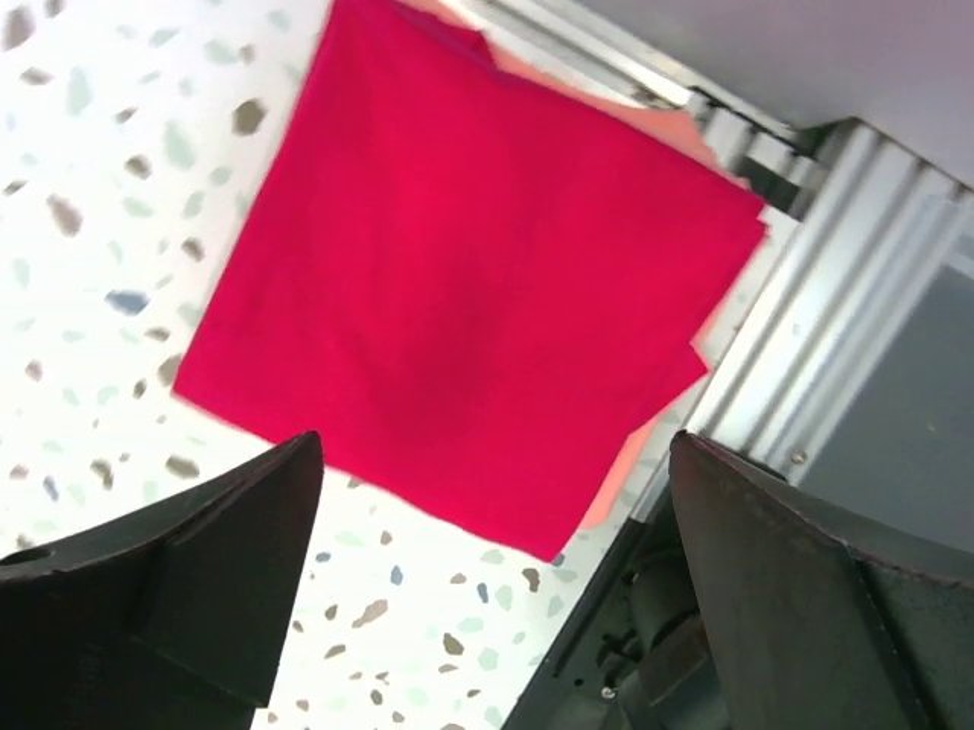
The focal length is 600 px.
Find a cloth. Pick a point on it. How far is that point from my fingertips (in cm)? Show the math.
Where the fingertips would meet: at (493, 446), depth ≈ 14.9 cm
Cloth: at (458, 227), depth ≈ 27.5 cm
Forward = object depth − fingertip depth = 27.5 − 14.9 = 12.6 cm
Right of the fingertips ≈ -1.7 cm
Down from the fingertips ≈ -8.5 cm
Total distance = √(forward² + right² + down²) = √(12.6² + (-1.7)² + (-8.5)²) = 15.3 cm
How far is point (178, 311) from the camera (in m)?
0.335
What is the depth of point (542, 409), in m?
0.305
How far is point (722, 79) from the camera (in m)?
0.337
